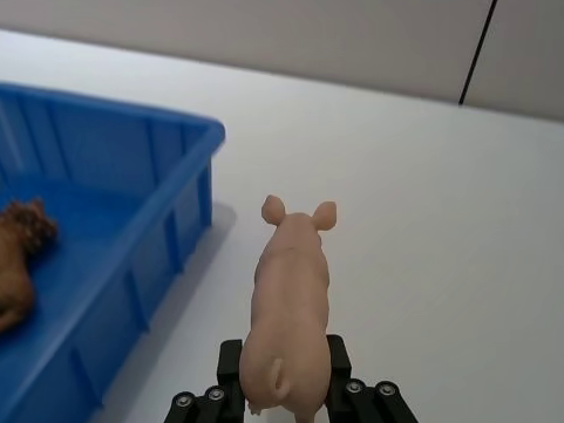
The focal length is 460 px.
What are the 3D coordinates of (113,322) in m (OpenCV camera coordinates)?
(-0.078, 0.052, 0.209)

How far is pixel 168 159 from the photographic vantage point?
12.25 inches

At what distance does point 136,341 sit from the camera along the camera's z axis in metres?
0.243

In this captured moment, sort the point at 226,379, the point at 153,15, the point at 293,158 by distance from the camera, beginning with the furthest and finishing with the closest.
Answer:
the point at 153,15 → the point at 293,158 → the point at 226,379

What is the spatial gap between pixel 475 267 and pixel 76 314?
9.95 inches

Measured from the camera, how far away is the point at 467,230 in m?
0.345

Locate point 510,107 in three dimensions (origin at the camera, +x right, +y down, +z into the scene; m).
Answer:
(0.241, -0.110, 0.499)

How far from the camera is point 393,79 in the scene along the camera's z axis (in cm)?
51.3

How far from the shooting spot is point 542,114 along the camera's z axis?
0.495 meters

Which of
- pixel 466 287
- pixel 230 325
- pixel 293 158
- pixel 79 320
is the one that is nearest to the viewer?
pixel 79 320

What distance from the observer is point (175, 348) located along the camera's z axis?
245 millimetres

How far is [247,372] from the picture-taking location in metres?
0.147

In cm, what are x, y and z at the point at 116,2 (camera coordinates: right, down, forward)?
(-19.2, -24.2, 53.9)

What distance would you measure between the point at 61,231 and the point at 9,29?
0.427 meters

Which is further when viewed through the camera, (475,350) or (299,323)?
(475,350)

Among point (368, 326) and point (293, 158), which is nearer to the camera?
point (368, 326)

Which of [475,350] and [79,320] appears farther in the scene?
[475,350]

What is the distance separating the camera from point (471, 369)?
25.1cm

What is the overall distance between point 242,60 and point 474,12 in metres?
0.248

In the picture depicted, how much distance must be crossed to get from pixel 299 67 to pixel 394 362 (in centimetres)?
37.7

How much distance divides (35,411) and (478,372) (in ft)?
0.712

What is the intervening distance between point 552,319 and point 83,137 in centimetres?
32.7

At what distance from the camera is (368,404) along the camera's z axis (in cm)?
14.0
